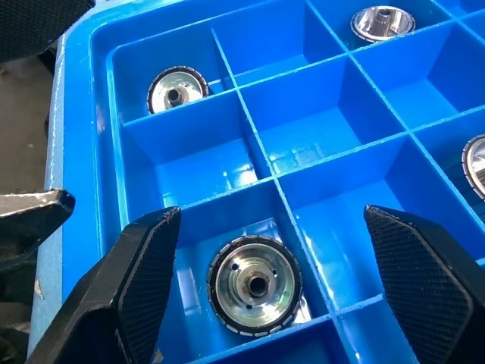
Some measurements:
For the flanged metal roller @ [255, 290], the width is 0.03 meters.
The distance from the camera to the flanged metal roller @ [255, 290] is 0.11 meters.
